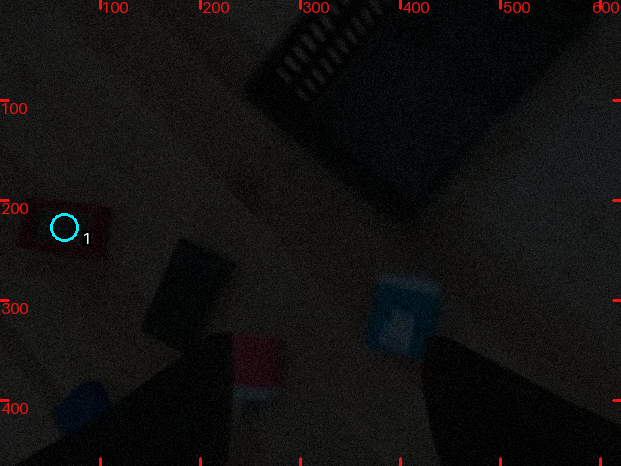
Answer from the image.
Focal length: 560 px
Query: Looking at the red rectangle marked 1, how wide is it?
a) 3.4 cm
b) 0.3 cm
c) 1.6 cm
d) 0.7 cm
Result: a) 3.4 cm
